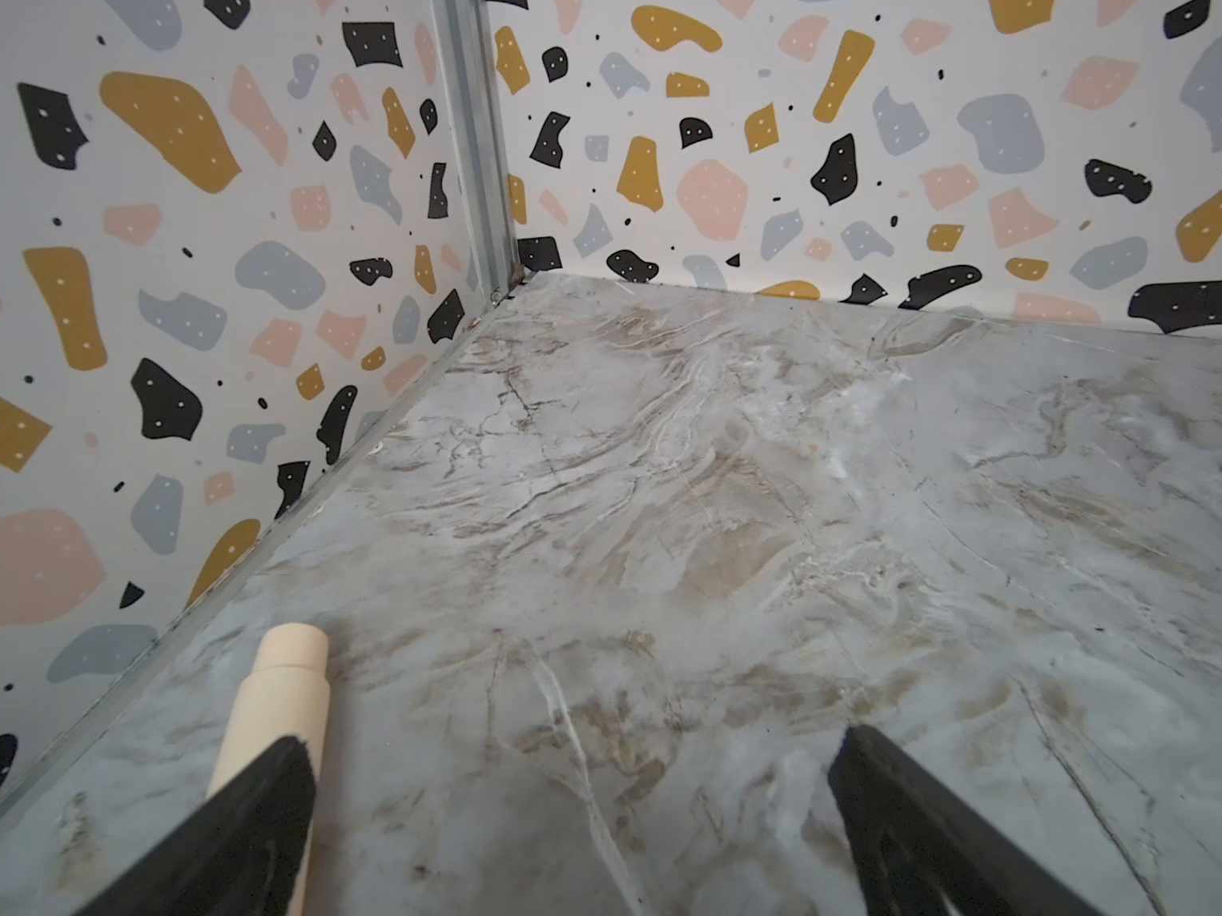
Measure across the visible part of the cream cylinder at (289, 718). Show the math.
Physical size ≈ 3.2 cm
Edge pixels: (233, 702), (324, 729)
Size in pixels = sqrt((324 - 233)^2 + (729 - 702)^2) = 95 px
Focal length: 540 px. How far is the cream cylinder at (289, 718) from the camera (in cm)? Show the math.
Depth = focal length * physical size / size in pixels = 540 * 3.2 / 95 = 18.2 cm
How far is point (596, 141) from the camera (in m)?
0.453
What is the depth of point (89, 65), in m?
0.230
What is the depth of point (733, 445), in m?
0.307
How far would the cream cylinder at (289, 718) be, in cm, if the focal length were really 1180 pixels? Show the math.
Depth = focal length * physical size / size in pixels = 1180 * 3.2 / 95 = 39.7 cm
